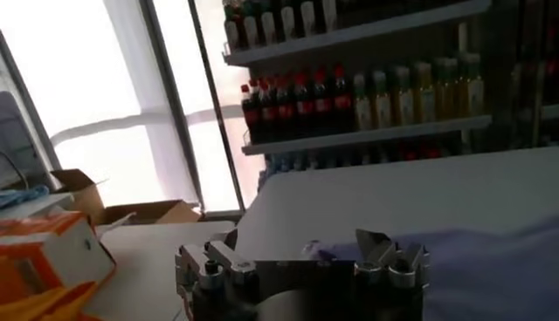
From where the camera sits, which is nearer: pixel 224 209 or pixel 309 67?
pixel 309 67

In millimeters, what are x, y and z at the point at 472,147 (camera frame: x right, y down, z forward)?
(752, -67, 1117)

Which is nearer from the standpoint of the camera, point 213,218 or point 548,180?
point 548,180

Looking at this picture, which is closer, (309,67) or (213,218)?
(309,67)

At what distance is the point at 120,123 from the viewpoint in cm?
205.2

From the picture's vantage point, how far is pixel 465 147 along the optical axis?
1103mm

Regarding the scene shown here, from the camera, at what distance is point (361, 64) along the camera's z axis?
51.05 inches

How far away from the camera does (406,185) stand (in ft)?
1.499

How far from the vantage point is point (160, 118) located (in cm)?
197.4

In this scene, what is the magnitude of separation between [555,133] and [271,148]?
3.467ft

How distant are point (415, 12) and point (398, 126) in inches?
14.52

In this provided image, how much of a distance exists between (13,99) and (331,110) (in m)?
2.399

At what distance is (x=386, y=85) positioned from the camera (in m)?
1.017

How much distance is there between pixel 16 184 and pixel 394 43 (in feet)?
8.379

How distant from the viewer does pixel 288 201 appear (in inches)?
19.23

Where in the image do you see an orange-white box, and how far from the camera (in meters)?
(49, 253), 0.307 meters

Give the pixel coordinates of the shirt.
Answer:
(489, 262)

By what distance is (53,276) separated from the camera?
31.0 cm

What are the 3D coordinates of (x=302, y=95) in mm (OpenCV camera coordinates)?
(86, -257, 1067)
